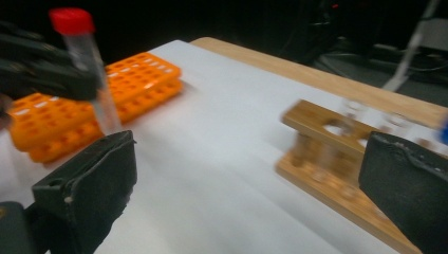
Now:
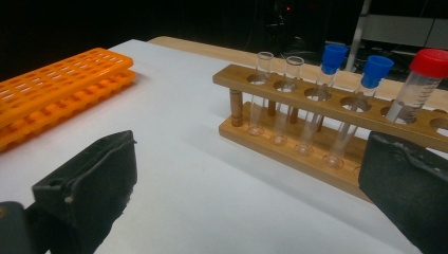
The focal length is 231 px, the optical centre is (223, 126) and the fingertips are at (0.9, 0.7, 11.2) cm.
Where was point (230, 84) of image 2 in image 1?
[302, 128]
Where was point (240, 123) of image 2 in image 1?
[302, 163]
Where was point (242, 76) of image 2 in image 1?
[316, 120]
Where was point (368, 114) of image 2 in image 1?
out of view
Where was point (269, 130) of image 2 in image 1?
[340, 179]
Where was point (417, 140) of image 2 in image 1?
out of view
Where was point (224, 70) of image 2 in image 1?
[295, 108]
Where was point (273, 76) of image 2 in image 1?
[357, 125]
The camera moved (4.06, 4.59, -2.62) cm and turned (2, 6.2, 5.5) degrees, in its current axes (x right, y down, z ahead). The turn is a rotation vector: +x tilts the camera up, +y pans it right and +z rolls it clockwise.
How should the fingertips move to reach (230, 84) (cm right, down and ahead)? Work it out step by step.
Same point in image 1: (302, 128)
Lens distortion: small
With the camera's turn undone = (302, 128) rotated by (-2, -6.2, -5.5) degrees = (275, 130)
Shift in y = 130 − 84 = 46 px
Pixels from centre = 130 − 126 = 4 px
Depth = (focal length × move down − pixels from centre × move ahead) / shift = (231 × 4.59 − 4 × (-2.62)) / 46 = (1060.29 − (-10.48)) / 46 = 1070.77 / 46 = 23.3 cm
Right of the camera = (x − centre x) × depth / focal length = (230 − 223) × 23.3 / 231 = 0.7 cm
Down from the camera = (y − centre y) × depth / focal length = (84 − 126) × 23.3 / 231 = -4.2 cm
From the fingertips = (right, down, depth) − fingertips = (0.7, -4.2, 23.3) − (0.9, 0.7, 11.2) = (-0.2, -4.9, 12.1) cm
Would the fingertips close on that exact spot? no
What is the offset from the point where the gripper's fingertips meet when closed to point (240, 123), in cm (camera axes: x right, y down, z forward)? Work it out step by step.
Same point in image 1: (302, 163)
Lens distortion: small
With the camera's turn undone = (302, 163) rotated by (-2, -6.2, -5.5) degrees = (279, 164)
Shift in y = 164 − 123 = 41 px
Pixels from centre = 164 − 126 = 38 px
Depth = (focal length × move down − pixels from centre × move ahead) / shift = (231 × 4.59 − 38 × (-2.62)) / 41 = (1060.29 − (-99.56)) / 41 = 1159.85 / 41 = 28.3 cm
Right of the camera = (x − centre x) × depth / focal length = (240 − 223) × 28.3 / 231 = 2.1 cm
Down from the camera = (y − centre y) × depth / focal length = (123 − 126) × 28.3 / 231 = -0.4 cm
From the fingertips = (right, down, depth) − fingertips = (2.1, -0.4, 28.3) − (0.9, 0.7, 11.2) = (1.2, -1.1, 17.1) cm
Would the fingertips close on that exact spot? no
